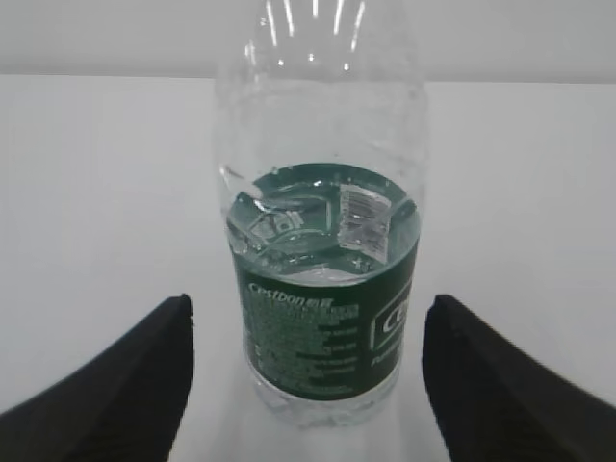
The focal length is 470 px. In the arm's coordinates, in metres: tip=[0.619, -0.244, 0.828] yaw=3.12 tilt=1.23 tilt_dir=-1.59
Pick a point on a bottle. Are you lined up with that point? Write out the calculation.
Bottle: pixel (322, 290)
Where the gripper would land if it went straight down: (305, 359)
Offset right in the picture ~ 0.005 m
Offset up in the picture ~ 0.005 m
Picture right, in the arm's axes = (cos(yaw), sin(yaw)) = (cos(3.12), sin(3.12)) = (-1.000, 0.022)
Picture up, in the arm's axes = (-sin(yaw), cos(yaw)) = (-0.022, -1.000)
Move = offset right * picture right + offset up * picture up = 0.005 * (-1.000, 0.022) + 0.005 * (-0.022, -1.000) = (-0.005, -0.005) m
Target = tip + move = (0.619, -0.244) + (-0.005, -0.005) = (0.614, -0.249) m
Distance to move = sqrt((-0.005)**2 + (-0.005)**2) = 0.007 m
Lined up (within 0.02 m)? 0.007 < 0.02, so yes
